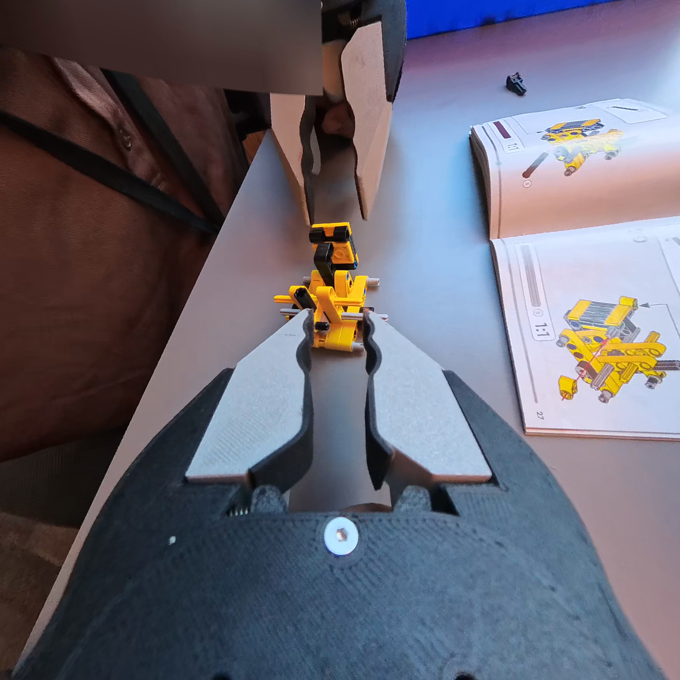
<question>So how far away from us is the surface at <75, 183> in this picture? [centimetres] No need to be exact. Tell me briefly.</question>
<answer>The distance between the lens and the surface at <75, 183> is 18cm.</answer>
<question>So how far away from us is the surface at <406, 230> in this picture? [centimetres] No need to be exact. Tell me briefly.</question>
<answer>The distance between the lens and the surface at <406, 230> is 21cm.</answer>
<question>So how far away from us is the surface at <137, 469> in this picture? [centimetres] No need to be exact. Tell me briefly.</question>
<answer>The distance between the lens and the surface at <137, 469> is 6cm.</answer>
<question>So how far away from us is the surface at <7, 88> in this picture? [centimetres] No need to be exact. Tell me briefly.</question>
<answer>The distance between the lens and the surface at <7, 88> is 16cm.</answer>
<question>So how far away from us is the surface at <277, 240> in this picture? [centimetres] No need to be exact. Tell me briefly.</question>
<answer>The distance between the lens and the surface at <277, 240> is 24cm.</answer>
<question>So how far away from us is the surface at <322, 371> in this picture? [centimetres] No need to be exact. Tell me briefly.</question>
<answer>The distance between the lens and the surface at <322, 371> is 18cm.</answer>
